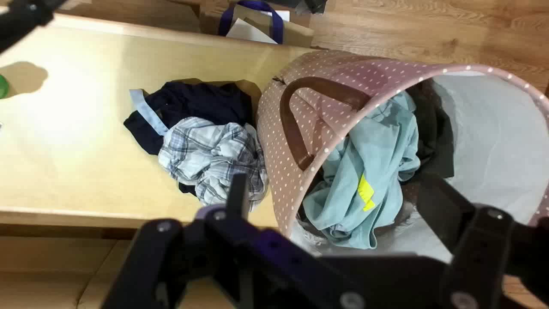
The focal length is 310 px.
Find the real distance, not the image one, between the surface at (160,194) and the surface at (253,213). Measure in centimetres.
25.9 cm
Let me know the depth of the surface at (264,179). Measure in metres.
0.691 m
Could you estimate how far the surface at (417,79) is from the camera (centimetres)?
34.2 cm
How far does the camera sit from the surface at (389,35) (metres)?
1.232 m
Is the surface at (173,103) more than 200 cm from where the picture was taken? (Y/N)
N
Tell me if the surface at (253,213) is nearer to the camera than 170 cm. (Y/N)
Y
